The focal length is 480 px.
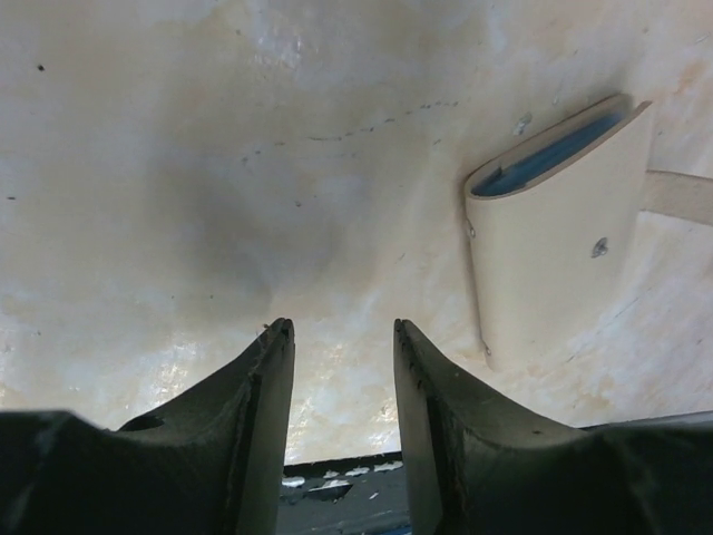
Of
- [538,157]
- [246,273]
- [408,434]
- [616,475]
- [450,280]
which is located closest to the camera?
[616,475]

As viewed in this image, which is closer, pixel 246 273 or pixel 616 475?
pixel 616 475

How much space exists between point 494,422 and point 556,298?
0.470 feet

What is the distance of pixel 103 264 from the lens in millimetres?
121

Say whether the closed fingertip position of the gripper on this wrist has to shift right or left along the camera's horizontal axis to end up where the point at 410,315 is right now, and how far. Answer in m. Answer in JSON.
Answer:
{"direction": "right", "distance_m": 0.026}

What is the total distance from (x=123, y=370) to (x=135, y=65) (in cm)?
8.8

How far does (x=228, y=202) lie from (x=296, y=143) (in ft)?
0.080

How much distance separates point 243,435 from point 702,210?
20.5cm

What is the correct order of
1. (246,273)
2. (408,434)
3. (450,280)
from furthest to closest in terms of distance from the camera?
1. (450,280)
2. (246,273)
3. (408,434)

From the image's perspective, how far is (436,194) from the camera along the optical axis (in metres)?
0.163

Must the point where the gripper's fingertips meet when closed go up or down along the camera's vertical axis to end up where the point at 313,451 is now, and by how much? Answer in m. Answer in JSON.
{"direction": "down", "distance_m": 0.063}

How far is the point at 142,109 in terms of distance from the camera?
0.106 meters

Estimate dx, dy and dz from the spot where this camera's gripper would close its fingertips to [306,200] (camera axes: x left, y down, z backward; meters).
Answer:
(0.010, -0.039, 0.009)

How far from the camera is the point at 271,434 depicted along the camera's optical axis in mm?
100

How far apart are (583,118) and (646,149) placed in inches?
0.99

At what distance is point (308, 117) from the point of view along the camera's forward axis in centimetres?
12.7

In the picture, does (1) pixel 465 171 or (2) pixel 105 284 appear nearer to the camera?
(2) pixel 105 284

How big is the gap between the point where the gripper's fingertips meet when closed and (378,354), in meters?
0.052

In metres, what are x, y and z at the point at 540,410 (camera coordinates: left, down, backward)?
(-0.116, 0.091, -0.307)

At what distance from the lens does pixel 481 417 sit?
0.076m

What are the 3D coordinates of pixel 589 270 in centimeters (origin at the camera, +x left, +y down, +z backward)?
(-9.6, 0.1, -20.1)

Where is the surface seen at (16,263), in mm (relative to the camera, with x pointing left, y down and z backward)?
(81, -1, -111)

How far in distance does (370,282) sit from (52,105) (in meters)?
0.108

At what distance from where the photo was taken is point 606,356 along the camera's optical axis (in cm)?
30.9

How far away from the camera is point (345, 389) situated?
0.654 ft

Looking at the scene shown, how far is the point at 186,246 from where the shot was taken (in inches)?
5.12

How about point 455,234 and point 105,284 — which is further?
point 455,234
